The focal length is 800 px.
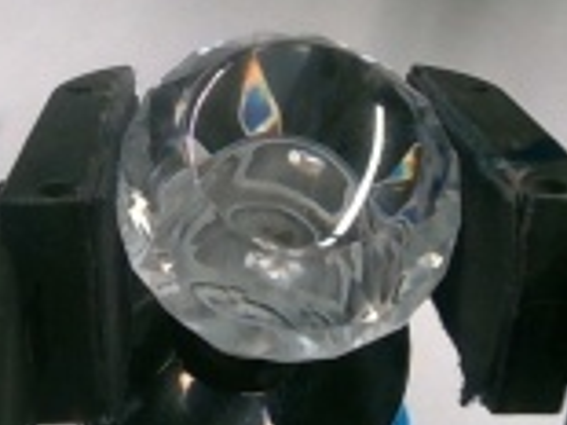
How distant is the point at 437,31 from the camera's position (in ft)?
0.89

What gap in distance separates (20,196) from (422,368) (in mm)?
142

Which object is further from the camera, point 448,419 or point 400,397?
point 448,419

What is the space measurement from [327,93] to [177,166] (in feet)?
0.06

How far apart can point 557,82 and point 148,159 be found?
208 millimetres

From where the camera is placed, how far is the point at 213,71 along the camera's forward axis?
3.50 inches

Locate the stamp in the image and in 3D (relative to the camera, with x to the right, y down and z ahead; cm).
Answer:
[287, 207], at (0.0, -0.1, 8.5)

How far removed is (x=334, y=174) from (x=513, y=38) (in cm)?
20.9

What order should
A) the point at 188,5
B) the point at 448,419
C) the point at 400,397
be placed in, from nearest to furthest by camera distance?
the point at 400,397 < the point at 448,419 < the point at 188,5

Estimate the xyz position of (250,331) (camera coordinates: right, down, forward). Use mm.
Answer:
(-4, 12, 84)

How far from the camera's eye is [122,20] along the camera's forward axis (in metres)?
0.25

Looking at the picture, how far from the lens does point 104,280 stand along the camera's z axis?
8.0 centimetres

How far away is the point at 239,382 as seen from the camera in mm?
105

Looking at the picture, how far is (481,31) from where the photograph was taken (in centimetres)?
27.4

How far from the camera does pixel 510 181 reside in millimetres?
81

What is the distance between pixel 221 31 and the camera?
0.843 ft

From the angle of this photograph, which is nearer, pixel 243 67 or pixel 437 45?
pixel 243 67

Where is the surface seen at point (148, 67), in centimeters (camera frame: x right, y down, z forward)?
(-4.2, -4.5, 24.4)
